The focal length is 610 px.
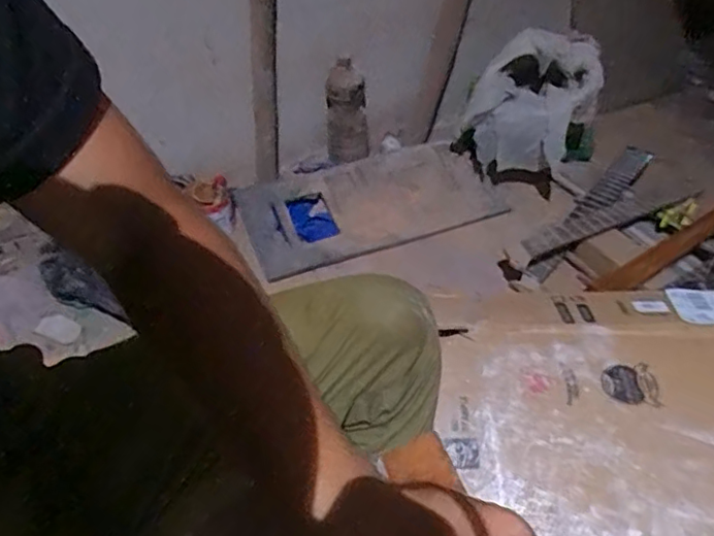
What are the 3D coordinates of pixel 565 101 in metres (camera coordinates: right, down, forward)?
(0.446, -0.355, 1.305)

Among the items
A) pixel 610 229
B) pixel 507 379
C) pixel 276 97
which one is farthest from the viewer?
pixel 276 97

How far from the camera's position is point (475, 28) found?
141.6cm

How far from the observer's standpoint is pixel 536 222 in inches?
56.31

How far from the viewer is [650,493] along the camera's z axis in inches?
23.14

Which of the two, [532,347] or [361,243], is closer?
[532,347]

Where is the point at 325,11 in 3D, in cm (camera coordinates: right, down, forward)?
(-7.1, -57.6, 137.5)

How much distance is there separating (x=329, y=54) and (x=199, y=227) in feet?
3.689

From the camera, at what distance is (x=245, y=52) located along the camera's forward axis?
1.335 m

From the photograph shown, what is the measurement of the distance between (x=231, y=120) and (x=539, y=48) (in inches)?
28.49

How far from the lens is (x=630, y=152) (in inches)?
58.15

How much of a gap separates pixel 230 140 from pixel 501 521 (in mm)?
1307

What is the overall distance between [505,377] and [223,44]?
3.294 ft

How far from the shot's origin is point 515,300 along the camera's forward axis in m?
0.793

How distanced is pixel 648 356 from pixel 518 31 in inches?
36.65

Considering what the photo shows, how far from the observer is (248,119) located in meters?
1.420

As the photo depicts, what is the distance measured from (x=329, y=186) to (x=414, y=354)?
0.959 m

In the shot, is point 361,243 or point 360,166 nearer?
point 361,243

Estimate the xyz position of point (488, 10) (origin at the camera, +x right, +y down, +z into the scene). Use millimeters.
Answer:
(298, -583, 1386)

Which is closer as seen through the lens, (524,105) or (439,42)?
(524,105)

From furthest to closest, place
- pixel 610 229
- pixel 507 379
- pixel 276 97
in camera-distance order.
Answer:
pixel 276 97 → pixel 610 229 → pixel 507 379

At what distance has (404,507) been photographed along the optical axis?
28.4cm

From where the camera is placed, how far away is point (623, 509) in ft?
1.896
